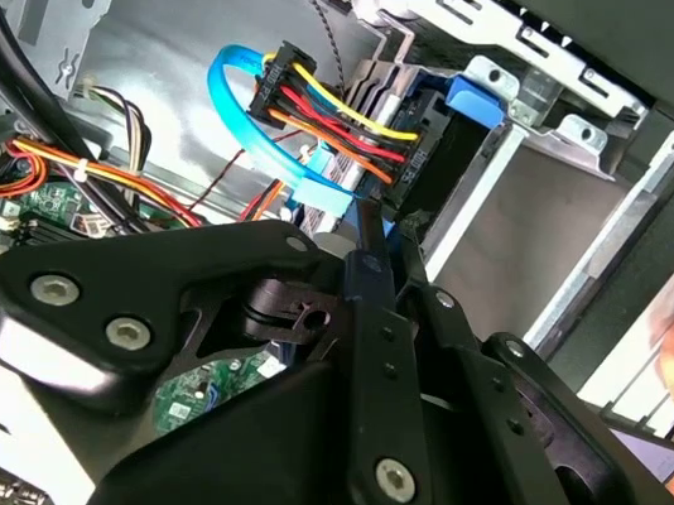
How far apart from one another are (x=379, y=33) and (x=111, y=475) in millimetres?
220

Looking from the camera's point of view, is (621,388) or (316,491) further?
(621,388)

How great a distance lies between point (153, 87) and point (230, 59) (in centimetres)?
13.2

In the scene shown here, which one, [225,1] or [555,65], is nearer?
[555,65]

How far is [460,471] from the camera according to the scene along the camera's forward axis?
7.7cm

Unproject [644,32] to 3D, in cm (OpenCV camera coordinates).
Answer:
(8.1, -5.8, 13.2)

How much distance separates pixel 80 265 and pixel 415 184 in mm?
110

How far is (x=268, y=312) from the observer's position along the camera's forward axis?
0.350ft

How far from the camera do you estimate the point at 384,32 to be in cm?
22.8

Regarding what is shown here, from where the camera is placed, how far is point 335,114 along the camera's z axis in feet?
0.503

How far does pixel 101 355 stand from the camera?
0.211 ft

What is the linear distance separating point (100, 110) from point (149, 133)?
0.070 m

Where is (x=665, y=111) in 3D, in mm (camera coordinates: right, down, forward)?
(95, -41, 144)

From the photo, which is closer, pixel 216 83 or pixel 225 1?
pixel 216 83

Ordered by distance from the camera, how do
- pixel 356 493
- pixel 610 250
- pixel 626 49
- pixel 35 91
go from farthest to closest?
pixel 35 91 > pixel 610 250 > pixel 626 49 > pixel 356 493

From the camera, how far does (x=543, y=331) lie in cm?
17.0

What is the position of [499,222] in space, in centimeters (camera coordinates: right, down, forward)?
(8.7, -1.6, 26.7)

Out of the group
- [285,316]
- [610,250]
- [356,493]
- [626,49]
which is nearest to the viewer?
[356,493]

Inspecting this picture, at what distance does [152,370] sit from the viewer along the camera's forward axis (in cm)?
6.7

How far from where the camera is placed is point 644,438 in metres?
0.412

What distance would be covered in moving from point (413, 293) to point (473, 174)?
0.192 feet

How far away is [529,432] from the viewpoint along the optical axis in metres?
0.081

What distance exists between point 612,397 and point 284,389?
0.411 meters
